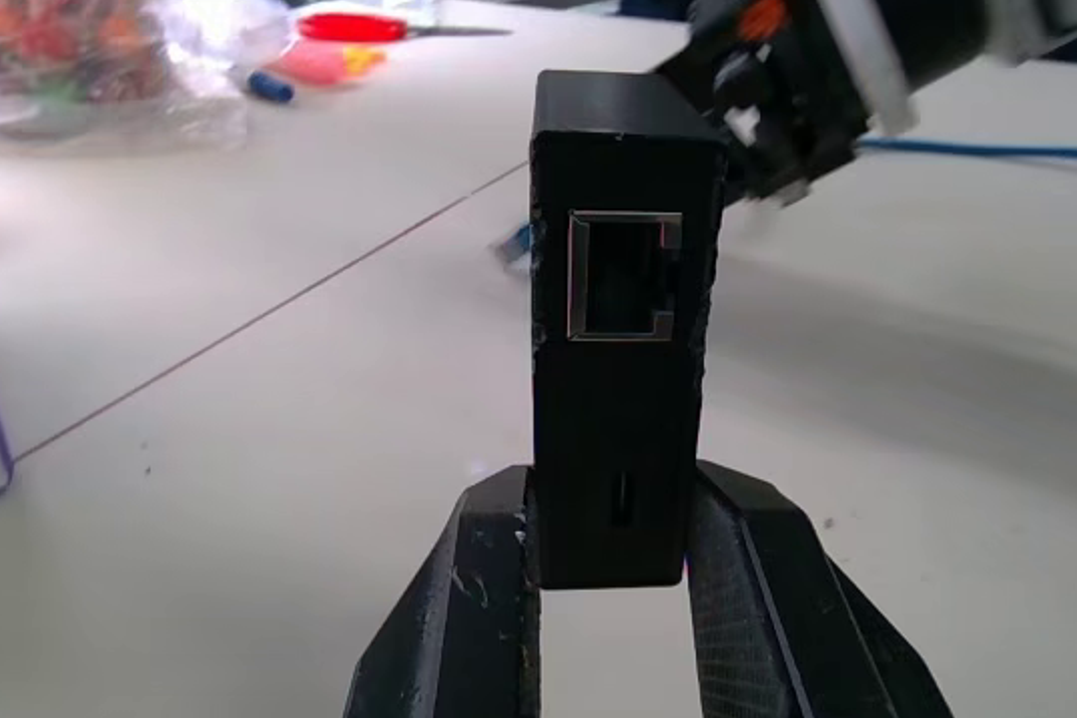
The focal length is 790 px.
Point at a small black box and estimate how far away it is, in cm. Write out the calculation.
Pixel: (626, 161)
Endpoints: (534, 330), (704, 330)
Size in pixels = 704 - 534 = 170 px
True size ≈ 1.9 cm
Distance from the camera = focal length · true size / size in pixels = 790 · 1.9 / 170 = 8.8 cm
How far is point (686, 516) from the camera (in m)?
0.095
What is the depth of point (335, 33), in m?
0.546
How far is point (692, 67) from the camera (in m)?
0.191
